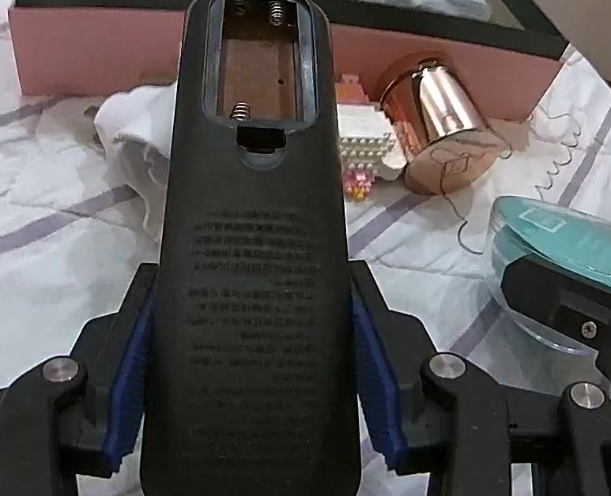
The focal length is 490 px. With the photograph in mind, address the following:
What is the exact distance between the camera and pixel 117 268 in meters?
0.157

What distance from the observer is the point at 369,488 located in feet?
0.465

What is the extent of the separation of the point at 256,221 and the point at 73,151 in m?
0.111

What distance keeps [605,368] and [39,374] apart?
13.2cm

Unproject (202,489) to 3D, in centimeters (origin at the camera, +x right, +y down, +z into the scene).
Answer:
(-1.9, 4.9, 8.7)

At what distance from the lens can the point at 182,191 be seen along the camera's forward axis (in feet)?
0.352

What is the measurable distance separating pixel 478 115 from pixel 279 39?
0.110m

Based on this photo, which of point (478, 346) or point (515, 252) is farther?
point (478, 346)

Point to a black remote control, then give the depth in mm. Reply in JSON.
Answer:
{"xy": [250, 261], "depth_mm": 103}

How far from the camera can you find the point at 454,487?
2.40 inches

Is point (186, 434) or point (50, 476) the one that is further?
point (186, 434)

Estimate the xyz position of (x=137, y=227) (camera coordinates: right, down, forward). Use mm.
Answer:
(-60, -6, 167)

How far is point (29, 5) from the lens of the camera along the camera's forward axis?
0.491 ft

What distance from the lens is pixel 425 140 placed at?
19.6 cm

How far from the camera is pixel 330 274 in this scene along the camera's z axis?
0.353ft

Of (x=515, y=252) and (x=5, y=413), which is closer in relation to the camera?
(x=5, y=413)

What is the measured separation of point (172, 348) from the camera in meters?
0.096

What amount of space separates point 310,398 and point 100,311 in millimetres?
83
